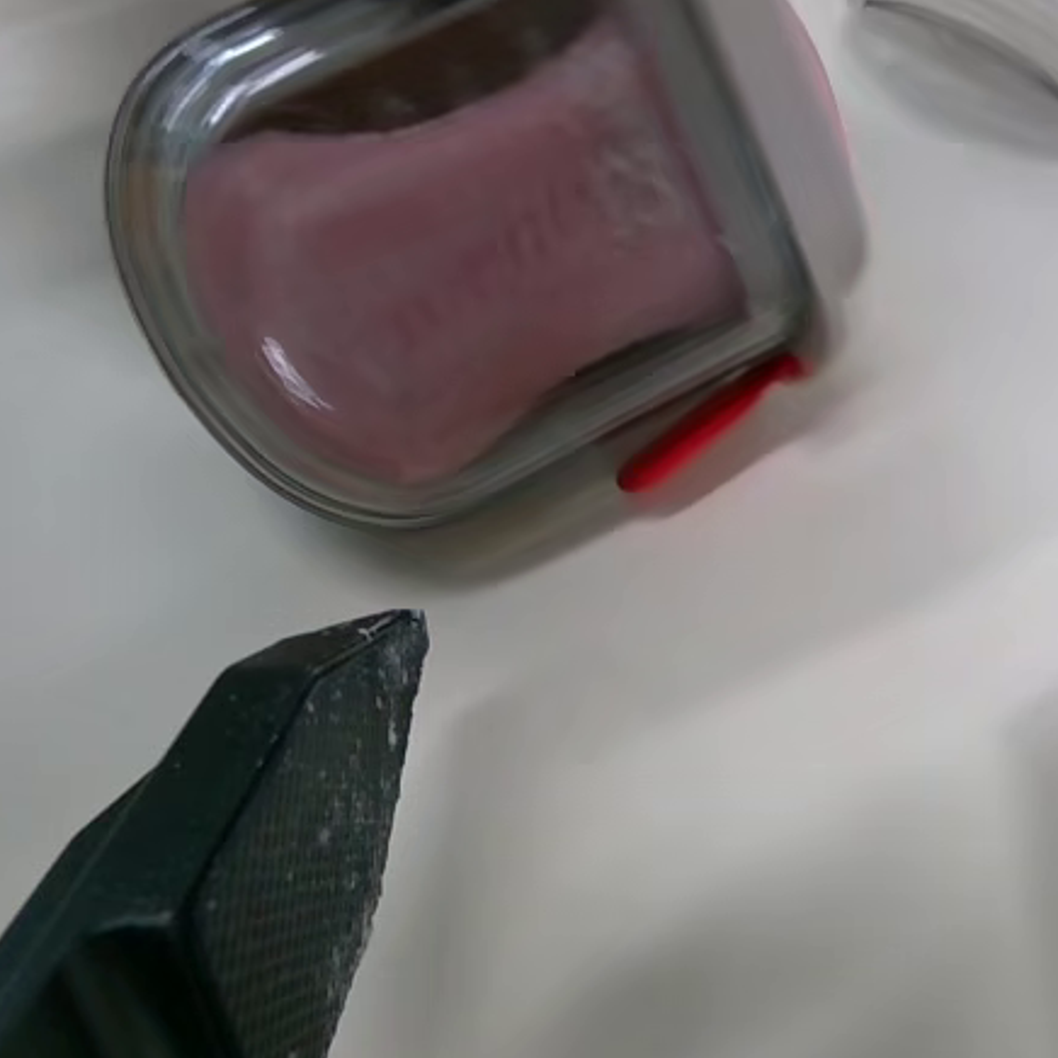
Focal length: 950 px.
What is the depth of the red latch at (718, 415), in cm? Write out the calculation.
Actual span: about 3.2 cm
Edge pixels: (625, 489), (795, 356)
Span in pixels = sqrt((795 - 625)^2 + (489 - 356)^2) = 216 px
Depth = focal length * actual span / span in pixels = 950 * 3.2 / 216 = 14.1 cm
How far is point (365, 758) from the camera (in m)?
0.084
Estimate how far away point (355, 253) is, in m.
0.108
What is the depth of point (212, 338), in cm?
11.0
